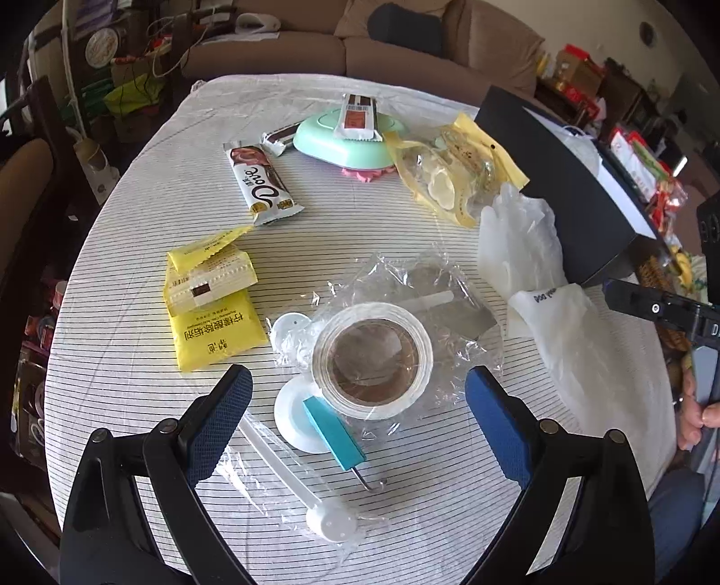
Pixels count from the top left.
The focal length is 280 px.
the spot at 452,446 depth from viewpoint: 16.1cm
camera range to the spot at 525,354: 20.9cm
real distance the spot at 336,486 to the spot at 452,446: 8.2cm
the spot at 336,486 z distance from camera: 13.6cm
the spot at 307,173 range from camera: 27.2cm
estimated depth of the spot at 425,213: 27.1cm
